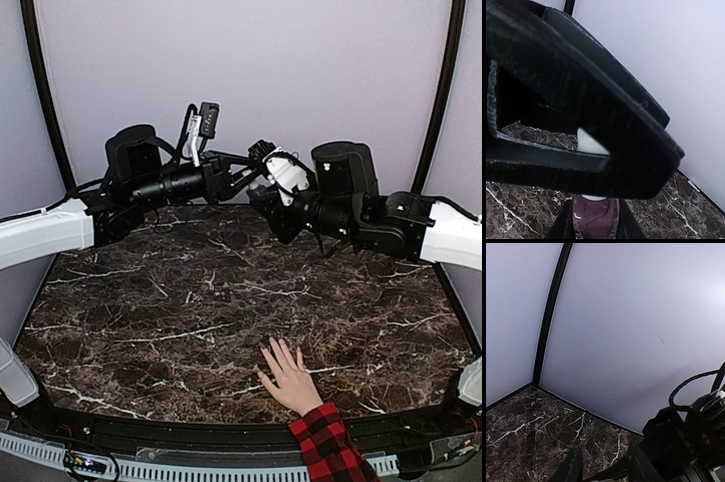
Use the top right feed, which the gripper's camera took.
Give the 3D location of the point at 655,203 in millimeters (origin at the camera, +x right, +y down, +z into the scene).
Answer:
(152, 246, 448)

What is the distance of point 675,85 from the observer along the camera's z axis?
0.503m

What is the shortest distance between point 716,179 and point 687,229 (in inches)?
8.21

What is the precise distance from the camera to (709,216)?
0.451 m

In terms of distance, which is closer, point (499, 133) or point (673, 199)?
point (499, 133)

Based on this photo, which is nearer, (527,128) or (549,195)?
(549,195)

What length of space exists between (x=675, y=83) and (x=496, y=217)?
0.614 meters

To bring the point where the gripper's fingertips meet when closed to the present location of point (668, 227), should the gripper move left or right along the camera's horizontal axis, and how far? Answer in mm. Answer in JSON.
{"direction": "right", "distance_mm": 190}

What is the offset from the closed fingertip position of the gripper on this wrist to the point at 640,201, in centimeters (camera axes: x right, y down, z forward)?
(10.8, 18.0, 34.7)

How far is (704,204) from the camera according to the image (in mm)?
482

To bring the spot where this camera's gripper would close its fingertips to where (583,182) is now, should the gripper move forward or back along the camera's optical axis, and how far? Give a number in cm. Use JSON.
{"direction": "back", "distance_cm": 4.9}

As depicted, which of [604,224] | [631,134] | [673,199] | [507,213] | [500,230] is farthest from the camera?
[673,199]

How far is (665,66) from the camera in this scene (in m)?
0.501

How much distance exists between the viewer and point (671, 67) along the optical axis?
19.29 inches

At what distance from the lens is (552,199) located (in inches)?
14.75

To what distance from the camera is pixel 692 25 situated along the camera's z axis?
15.60 inches

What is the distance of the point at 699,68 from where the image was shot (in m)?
0.432

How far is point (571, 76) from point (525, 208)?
412 mm

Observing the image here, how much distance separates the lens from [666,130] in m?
0.578

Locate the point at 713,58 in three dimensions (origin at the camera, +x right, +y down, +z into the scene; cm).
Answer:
(30.5, -17.0, 39.5)

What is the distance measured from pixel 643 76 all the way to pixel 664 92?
9.0cm

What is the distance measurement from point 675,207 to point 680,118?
0.285 metres

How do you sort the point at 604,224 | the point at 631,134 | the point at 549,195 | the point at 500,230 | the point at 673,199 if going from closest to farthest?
the point at 631,134
the point at 604,224
the point at 500,230
the point at 549,195
the point at 673,199

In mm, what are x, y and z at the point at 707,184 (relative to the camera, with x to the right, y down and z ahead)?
(382, 237, 525)

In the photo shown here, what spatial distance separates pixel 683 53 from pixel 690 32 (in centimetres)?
6.9

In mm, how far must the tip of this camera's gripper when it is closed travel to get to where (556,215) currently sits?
329
